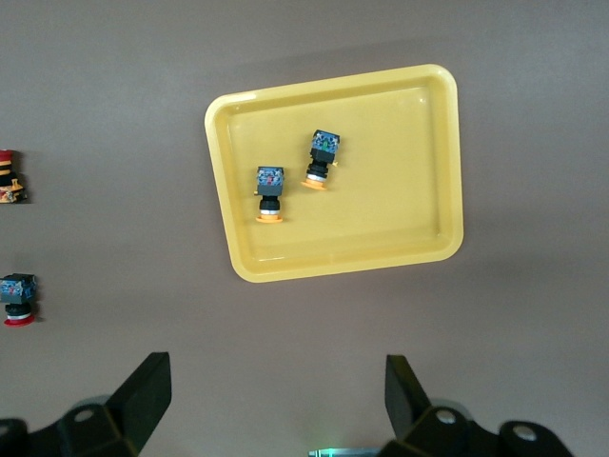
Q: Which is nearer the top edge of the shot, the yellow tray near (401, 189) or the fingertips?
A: the yellow tray near (401, 189)
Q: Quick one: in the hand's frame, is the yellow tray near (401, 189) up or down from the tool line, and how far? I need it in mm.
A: up 74 millimetres
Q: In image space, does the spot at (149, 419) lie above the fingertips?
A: no
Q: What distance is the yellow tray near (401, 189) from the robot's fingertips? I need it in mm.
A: 414 millimetres
